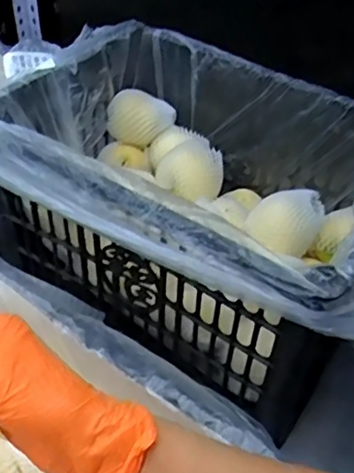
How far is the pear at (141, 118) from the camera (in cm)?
87.2
